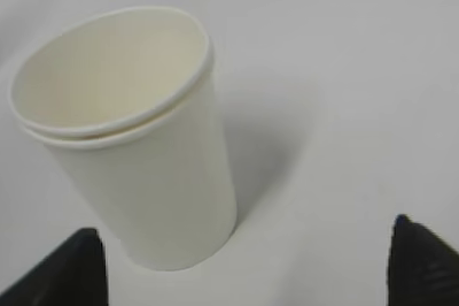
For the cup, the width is 6.4 centimeters.
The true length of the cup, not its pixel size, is 10.6 centimeters.
